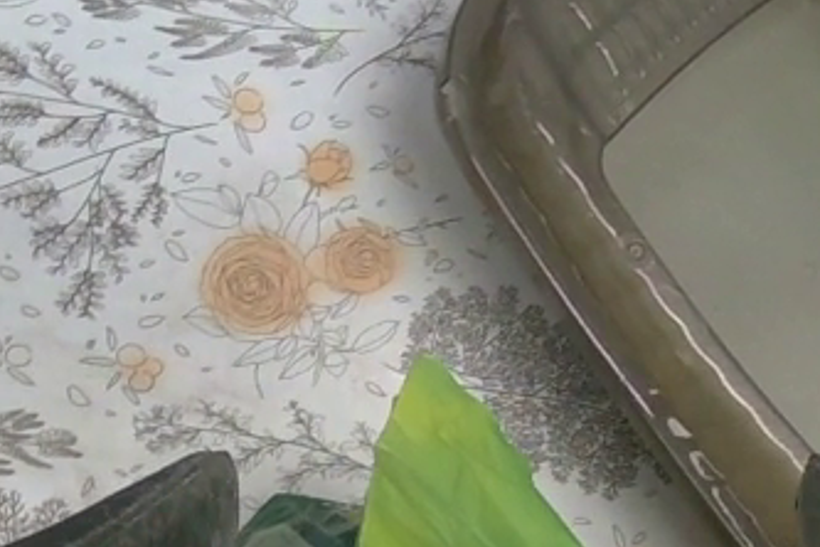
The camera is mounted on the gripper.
### How far in front of the end effector tip, along its axis, is the litter box located at (572, 35) in cm?
Something like 21.5cm.

